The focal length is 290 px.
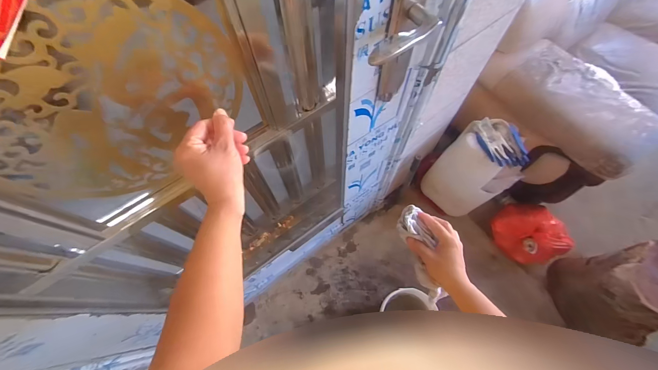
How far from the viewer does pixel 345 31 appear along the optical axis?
0.395 metres

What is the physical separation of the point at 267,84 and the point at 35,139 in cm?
24.4

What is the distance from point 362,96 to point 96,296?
0.602 metres

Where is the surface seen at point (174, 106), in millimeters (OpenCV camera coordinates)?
(-182, -93, 341)

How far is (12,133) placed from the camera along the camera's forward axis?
0.258 m

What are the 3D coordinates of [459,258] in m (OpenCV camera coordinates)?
(0.219, 0.123, 0.484)

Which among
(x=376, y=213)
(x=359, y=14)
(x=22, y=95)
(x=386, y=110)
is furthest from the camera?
(x=376, y=213)

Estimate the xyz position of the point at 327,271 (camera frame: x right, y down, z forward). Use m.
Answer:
(-0.008, 0.393, 1.308)

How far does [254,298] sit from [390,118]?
96.7cm

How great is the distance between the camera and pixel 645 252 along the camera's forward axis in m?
0.929

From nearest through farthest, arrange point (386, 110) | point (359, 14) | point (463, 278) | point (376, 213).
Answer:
point (359, 14)
point (463, 278)
point (386, 110)
point (376, 213)

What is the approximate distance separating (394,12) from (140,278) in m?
0.677

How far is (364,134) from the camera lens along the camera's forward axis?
0.683 metres

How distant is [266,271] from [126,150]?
91.9cm

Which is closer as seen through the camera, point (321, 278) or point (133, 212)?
point (133, 212)

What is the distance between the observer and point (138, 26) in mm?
256

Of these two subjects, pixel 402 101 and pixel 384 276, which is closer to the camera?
pixel 402 101

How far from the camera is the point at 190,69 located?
31.7cm

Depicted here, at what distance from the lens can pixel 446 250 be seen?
486 mm

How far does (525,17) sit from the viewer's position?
3.699 feet

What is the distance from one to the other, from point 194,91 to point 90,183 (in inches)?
6.80

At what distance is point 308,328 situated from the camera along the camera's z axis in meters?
1.231

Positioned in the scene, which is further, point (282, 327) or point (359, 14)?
point (282, 327)
